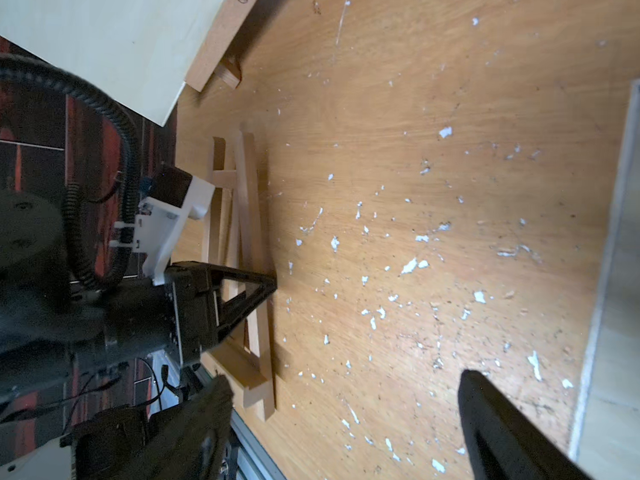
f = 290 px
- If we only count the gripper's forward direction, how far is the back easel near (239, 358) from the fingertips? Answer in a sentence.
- Looking down the gripper's axis, the fingertips are behind the back easel near (239, 358) by 6.2 inches.
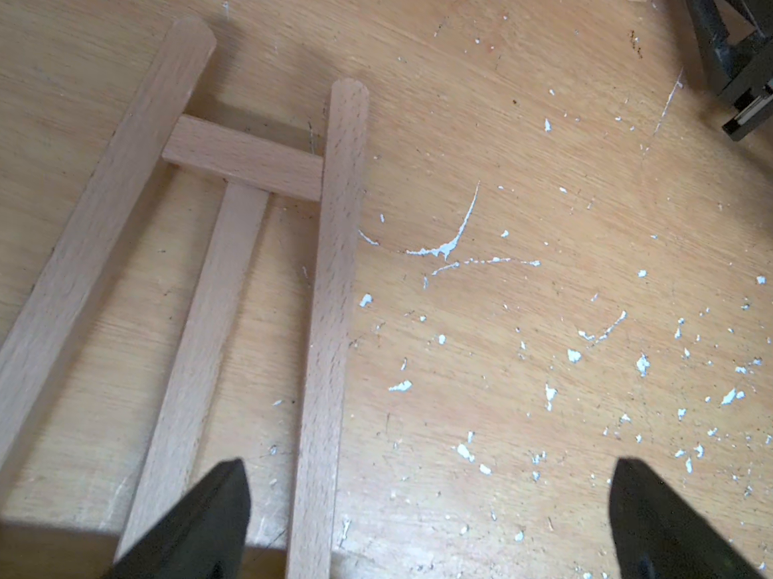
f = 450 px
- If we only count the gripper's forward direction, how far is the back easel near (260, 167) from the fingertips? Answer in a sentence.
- Looking down the gripper's axis, the fingertips are behind the back easel near (260, 167) by 4.8 inches.
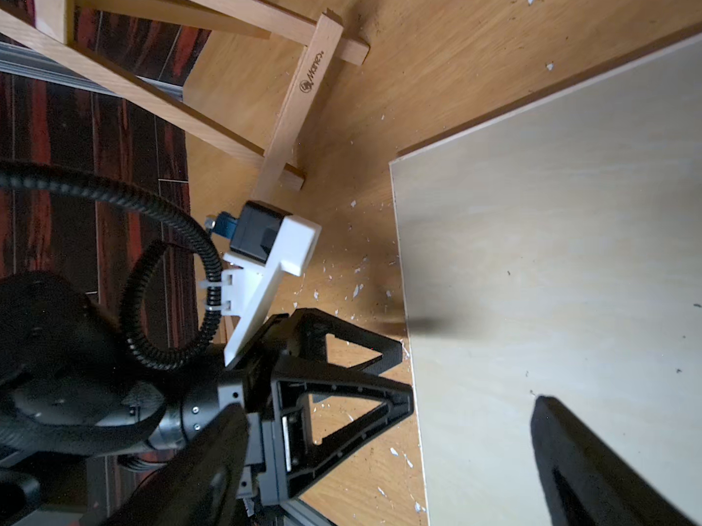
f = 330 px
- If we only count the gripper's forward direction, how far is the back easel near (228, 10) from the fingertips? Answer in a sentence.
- Looking down the gripper's axis, the fingertips are behind the back easel near (228, 10) by 10.2 inches.
